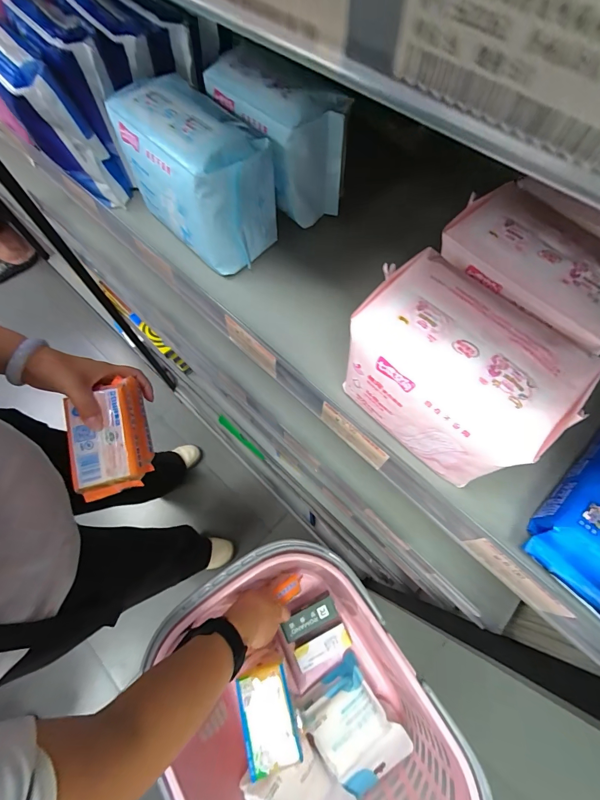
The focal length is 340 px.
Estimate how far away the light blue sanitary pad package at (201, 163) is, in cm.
27.0
